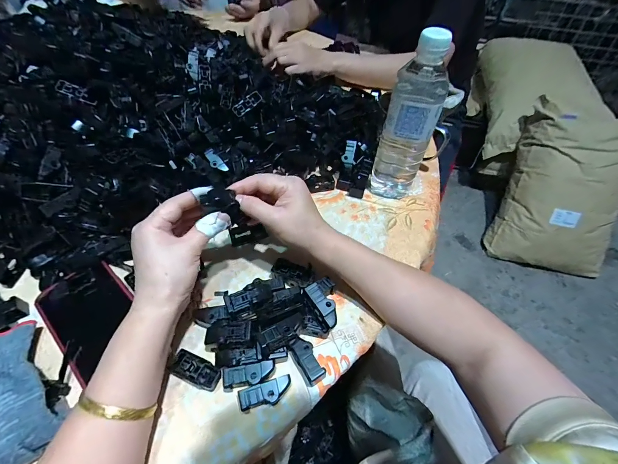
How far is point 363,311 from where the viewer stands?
344 mm

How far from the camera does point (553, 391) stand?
0.270 m

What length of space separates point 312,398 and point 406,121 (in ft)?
1.052

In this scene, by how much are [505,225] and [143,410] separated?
57.41 inches

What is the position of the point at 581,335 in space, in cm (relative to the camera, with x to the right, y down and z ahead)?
(104.3, 39.7, 115.8)

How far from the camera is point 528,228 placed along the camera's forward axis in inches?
49.25

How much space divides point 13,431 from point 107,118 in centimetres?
36.2

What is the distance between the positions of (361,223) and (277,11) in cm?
61.7

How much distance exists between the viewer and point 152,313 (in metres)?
0.242

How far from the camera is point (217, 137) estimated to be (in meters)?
0.458

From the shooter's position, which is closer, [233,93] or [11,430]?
[11,430]

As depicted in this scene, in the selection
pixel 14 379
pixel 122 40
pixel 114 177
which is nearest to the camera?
pixel 14 379

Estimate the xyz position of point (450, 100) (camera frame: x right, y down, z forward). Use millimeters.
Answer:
(383, -357, 821)

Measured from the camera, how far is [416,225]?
42.8cm

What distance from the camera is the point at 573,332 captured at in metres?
1.169

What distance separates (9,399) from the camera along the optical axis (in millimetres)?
251

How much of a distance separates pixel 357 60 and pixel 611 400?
1.461m

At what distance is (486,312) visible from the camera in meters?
0.316

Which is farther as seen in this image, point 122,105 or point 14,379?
point 122,105

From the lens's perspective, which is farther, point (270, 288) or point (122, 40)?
point (122, 40)

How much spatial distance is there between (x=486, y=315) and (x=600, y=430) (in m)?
0.116

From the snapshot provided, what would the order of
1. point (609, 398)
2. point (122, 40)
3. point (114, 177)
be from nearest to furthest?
point (114, 177)
point (122, 40)
point (609, 398)

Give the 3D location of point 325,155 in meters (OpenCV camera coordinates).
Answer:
(0.026, -0.122, 0.482)
